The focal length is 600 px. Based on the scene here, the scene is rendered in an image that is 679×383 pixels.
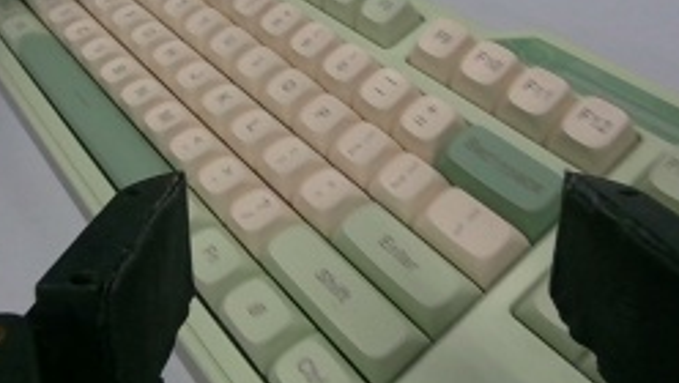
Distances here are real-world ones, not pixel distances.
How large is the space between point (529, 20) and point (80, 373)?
0.233 meters

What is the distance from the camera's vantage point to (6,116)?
0.866 ft

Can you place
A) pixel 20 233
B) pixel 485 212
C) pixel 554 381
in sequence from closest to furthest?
1. pixel 554 381
2. pixel 485 212
3. pixel 20 233

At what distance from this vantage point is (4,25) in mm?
261

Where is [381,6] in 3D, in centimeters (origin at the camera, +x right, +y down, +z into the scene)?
(1.5, -6.6, 21.1)

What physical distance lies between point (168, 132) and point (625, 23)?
18.5cm

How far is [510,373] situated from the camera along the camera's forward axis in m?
0.142

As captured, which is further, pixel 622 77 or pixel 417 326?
pixel 622 77

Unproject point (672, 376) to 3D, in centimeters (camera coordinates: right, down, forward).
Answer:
(4.0, 2.2, 7.4)

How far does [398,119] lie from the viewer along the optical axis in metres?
0.186

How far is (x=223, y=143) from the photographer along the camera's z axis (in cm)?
19.8

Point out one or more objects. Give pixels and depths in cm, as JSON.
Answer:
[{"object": "keyboard", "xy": [288, 102], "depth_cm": 19.8}]

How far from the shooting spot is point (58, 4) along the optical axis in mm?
262

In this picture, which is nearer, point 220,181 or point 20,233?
point 220,181

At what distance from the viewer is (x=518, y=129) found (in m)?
0.178

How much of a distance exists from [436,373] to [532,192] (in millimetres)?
53

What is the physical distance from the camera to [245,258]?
0.168 meters
